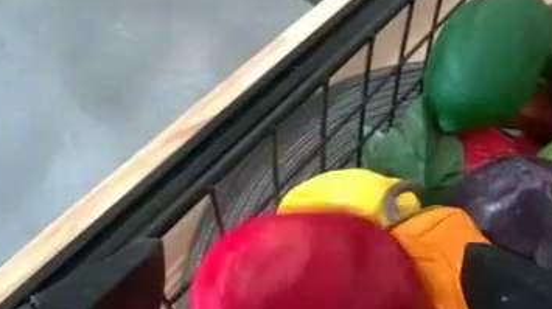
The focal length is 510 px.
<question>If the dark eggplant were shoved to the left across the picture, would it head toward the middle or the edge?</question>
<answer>The middle.</answer>
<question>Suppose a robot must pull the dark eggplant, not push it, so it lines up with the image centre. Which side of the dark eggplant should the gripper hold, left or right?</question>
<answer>Left.</answer>
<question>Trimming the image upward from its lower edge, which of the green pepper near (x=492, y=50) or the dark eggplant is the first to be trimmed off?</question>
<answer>The dark eggplant.</answer>
